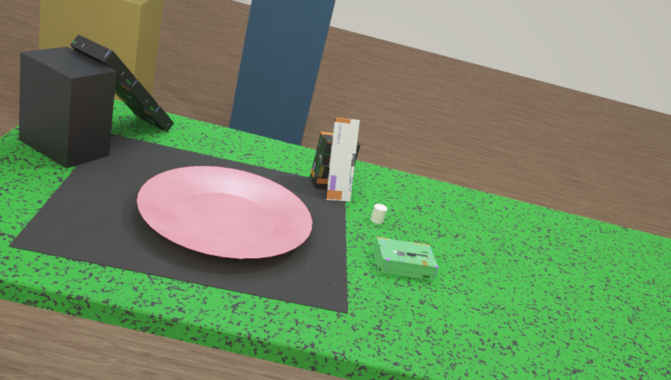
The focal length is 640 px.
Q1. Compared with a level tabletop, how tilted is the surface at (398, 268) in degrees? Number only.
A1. 90

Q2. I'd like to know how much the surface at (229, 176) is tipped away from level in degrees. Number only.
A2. 19

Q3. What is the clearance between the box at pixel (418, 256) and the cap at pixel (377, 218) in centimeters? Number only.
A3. 8

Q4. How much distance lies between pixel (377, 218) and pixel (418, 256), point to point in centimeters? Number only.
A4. 12

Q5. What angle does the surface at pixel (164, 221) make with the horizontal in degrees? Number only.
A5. 19

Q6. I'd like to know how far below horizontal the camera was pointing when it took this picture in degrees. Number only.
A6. 26

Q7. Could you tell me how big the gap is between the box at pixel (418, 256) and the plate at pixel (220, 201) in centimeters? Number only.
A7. 9

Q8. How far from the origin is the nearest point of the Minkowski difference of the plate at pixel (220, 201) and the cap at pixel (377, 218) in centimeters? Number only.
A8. 11

